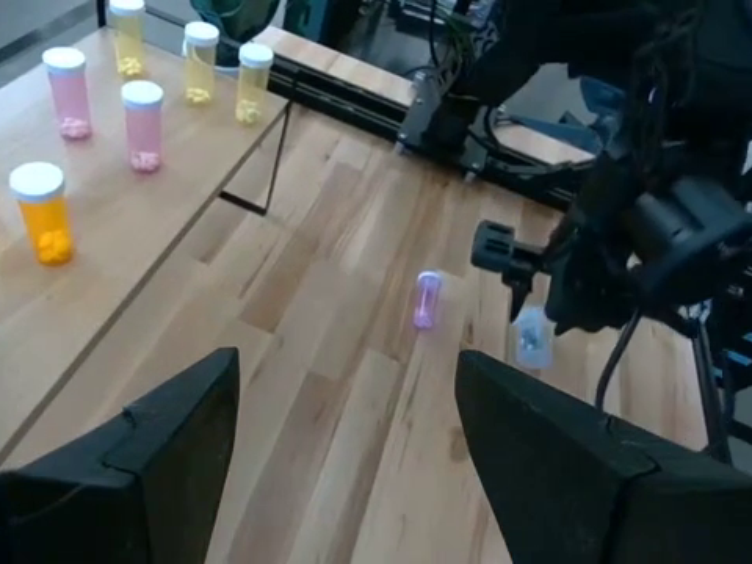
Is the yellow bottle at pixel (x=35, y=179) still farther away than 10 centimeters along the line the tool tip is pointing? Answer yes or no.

Yes.

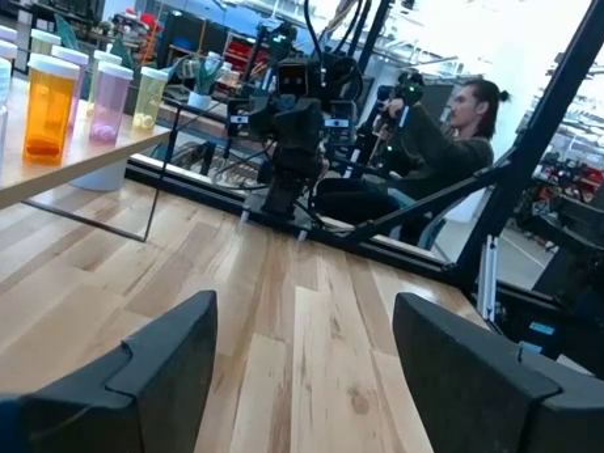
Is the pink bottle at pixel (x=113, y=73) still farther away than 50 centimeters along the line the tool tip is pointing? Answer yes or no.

No.

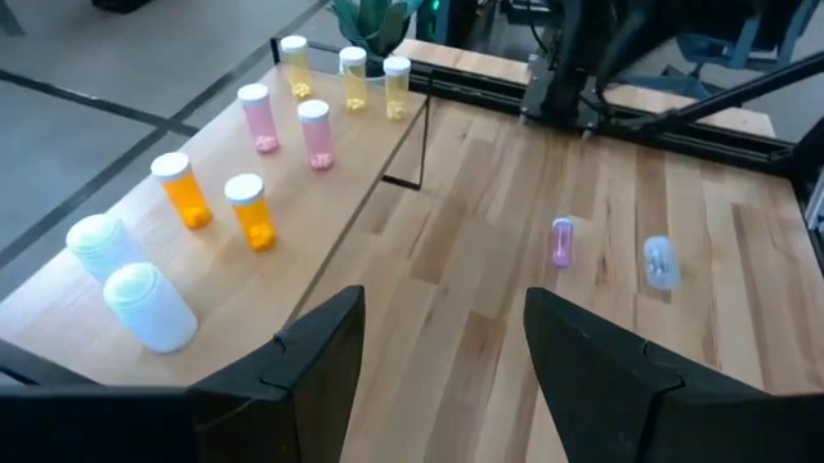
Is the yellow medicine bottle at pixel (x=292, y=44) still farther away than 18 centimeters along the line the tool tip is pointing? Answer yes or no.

Yes.

